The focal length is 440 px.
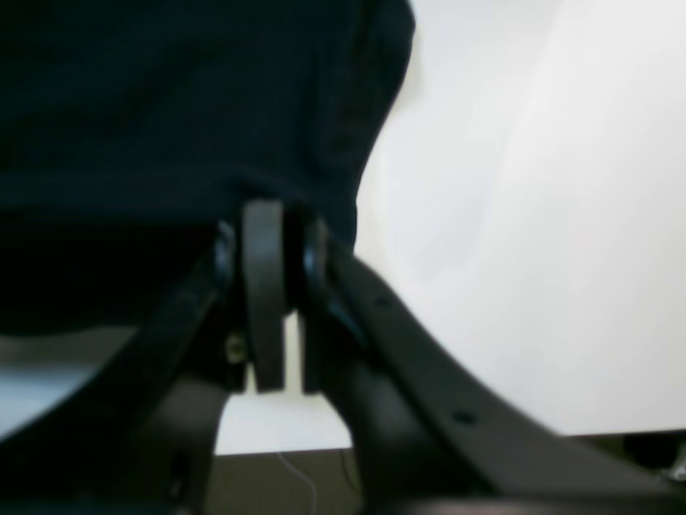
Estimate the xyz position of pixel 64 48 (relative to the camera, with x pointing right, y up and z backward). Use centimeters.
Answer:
(-11.8, 8.9, -17.5)

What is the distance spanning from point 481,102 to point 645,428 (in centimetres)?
23.2

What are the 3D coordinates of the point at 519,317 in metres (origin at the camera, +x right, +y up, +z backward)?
(0.102, -0.035, -0.275)

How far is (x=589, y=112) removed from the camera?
0.979ft

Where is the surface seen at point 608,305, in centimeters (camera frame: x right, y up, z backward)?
(16.3, -3.0, -29.8)

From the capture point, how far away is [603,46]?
0.305 m

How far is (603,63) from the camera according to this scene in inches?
11.99

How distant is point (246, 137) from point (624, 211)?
247mm

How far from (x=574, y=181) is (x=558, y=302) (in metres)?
0.075

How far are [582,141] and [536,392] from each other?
156mm

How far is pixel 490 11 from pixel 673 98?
147 mm

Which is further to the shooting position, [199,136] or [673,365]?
[673,365]

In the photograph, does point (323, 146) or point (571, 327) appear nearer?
point (323, 146)

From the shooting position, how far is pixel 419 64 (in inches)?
10.10

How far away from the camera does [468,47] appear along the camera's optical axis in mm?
269

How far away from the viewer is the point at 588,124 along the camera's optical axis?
0.298 meters

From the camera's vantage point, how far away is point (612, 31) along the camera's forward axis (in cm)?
30.9

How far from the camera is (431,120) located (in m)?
0.258

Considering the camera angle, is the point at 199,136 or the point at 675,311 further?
the point at 675,311

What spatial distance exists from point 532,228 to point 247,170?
17.7cm

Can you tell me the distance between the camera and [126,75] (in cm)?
18.1
